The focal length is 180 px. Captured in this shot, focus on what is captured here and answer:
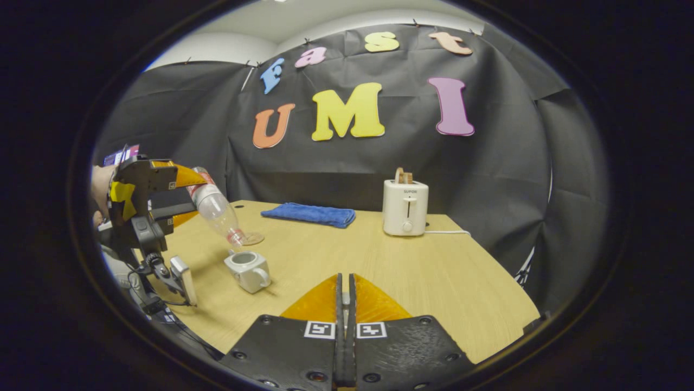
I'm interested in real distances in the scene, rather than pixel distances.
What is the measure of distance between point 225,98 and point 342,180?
1.239m

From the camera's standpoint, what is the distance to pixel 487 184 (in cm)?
50.6

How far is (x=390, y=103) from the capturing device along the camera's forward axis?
601 millimetres

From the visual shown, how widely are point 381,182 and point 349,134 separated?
0.280m

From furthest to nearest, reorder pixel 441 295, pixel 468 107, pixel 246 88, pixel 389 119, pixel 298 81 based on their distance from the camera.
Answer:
pixel 246 88, pixel 298 81, pixel 389 119, pixel 468 107, pixel 441 295

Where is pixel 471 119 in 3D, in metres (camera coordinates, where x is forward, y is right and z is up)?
(0.450, 0.454, 0.338)

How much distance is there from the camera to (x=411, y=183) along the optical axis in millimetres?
524

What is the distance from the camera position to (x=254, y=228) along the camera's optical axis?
0.517 metres

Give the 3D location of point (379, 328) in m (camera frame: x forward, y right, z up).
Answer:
(0.060, 0.015, -0.071)

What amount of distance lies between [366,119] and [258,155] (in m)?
0.675

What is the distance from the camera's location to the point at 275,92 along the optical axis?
2.826 feet

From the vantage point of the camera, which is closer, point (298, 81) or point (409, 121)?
point (409, 121)

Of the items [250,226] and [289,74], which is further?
[289,74]

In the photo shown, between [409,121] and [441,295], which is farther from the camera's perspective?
[409,121]

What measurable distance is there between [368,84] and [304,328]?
0.881 m

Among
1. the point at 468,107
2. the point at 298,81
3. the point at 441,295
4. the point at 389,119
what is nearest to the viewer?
the point at 441,295

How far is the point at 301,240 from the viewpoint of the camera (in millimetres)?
455

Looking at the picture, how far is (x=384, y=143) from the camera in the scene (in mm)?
653

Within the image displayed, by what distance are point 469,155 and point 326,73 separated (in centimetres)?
85.0

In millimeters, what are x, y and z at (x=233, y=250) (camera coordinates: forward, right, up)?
(353, -293, -147)

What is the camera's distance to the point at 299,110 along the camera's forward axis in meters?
0.802

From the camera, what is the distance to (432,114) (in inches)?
20.61

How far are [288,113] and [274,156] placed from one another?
0.975 feet
